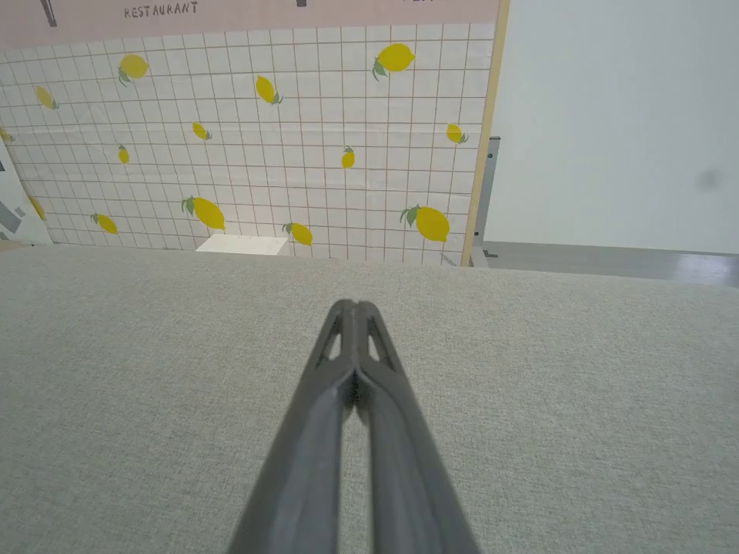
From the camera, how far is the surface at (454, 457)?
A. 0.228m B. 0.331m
A.
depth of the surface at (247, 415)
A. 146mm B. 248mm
B.
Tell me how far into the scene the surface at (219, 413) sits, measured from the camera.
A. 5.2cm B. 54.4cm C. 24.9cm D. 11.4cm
C.
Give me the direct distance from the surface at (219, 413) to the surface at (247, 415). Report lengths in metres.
0.020m
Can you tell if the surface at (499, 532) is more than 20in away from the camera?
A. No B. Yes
A.
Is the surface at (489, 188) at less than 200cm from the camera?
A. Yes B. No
A.
